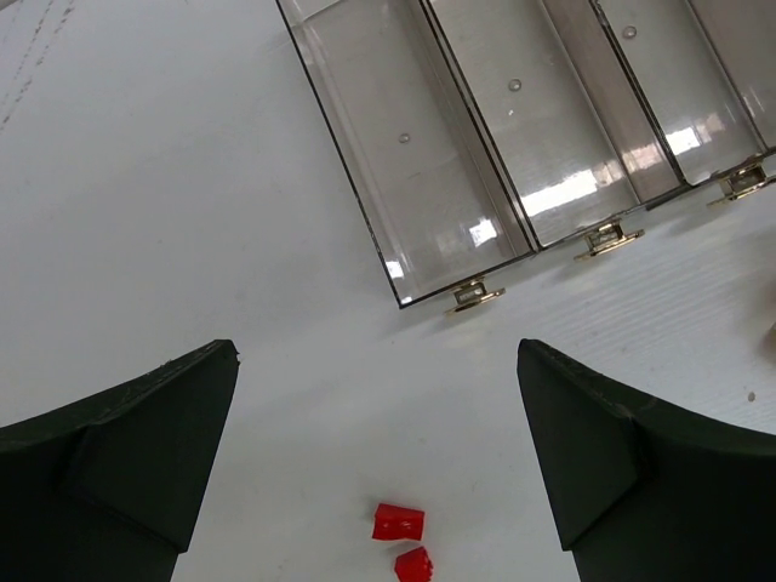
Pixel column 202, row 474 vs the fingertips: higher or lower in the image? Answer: Pixel column 202, row 474 is lower in the image.
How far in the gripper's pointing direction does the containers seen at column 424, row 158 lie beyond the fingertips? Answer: Around 0.195 m forward.
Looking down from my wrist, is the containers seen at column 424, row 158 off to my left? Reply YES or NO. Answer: NO
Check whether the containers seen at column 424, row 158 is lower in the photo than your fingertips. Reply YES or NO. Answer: NO.
